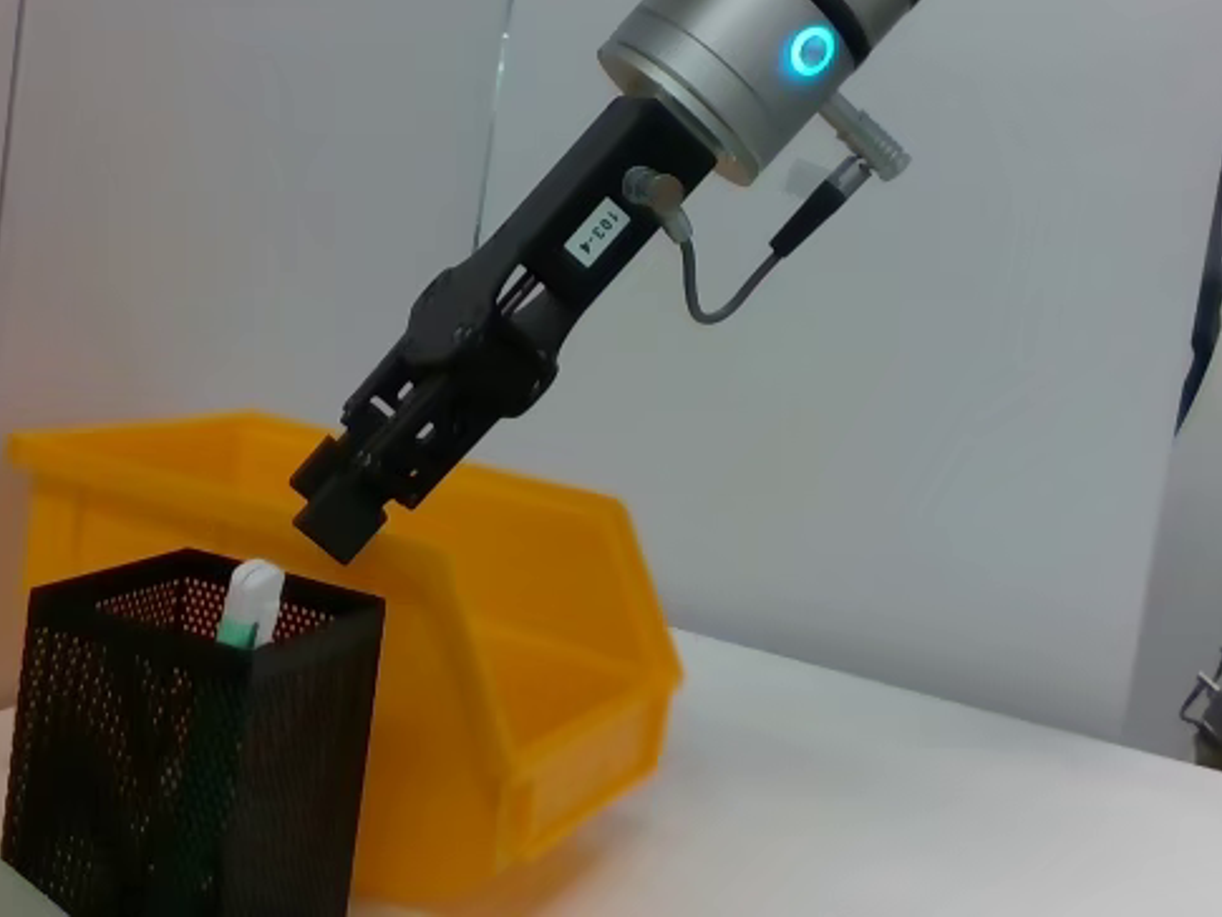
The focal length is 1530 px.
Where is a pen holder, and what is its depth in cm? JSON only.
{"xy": [195, 754], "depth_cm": 38.9}
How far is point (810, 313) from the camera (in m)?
0.884
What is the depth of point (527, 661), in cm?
59.7
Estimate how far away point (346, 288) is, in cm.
82.8
